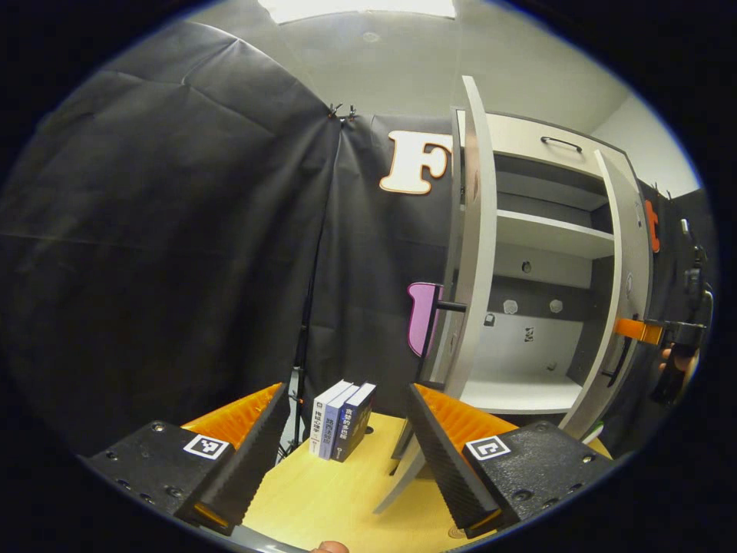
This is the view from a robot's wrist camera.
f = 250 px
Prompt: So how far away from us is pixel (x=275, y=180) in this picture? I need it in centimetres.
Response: Around 55.7 centimetres.

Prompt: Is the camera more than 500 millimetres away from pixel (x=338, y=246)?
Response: Yes.

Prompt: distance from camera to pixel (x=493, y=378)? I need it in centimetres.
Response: Looks like 57.0 centimetres.

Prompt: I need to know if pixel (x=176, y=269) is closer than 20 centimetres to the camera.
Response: No.

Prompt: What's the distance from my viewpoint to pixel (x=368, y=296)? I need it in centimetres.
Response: Close to 81.7 centimetres.

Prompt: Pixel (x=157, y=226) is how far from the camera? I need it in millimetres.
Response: About 294 millimetres from the camera.

